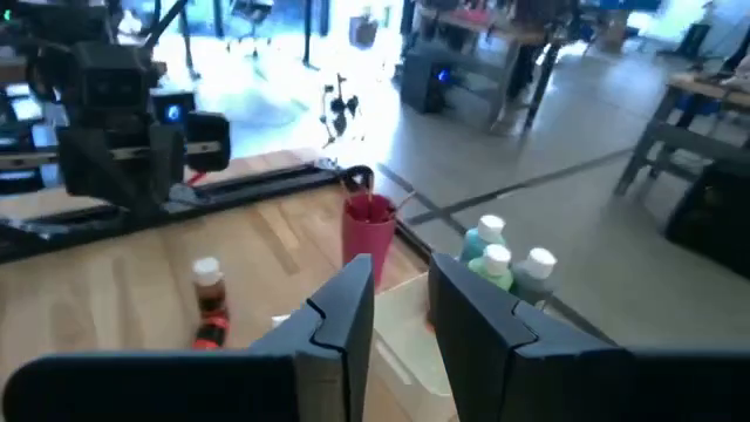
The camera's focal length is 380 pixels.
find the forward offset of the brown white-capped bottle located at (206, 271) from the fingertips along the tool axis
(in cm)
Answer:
27.9
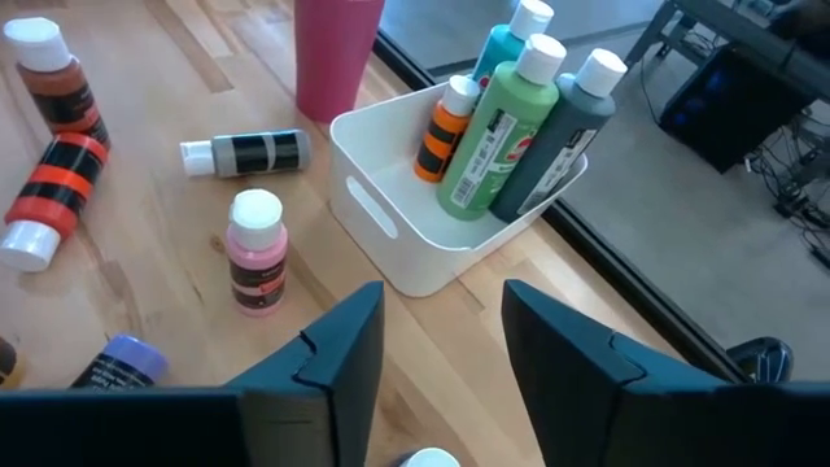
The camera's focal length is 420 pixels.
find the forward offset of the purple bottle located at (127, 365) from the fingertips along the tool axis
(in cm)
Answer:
8.6
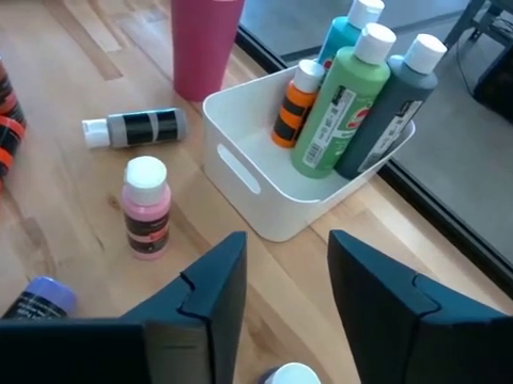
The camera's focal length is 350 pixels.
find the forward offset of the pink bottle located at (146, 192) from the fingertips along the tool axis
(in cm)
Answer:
11.2
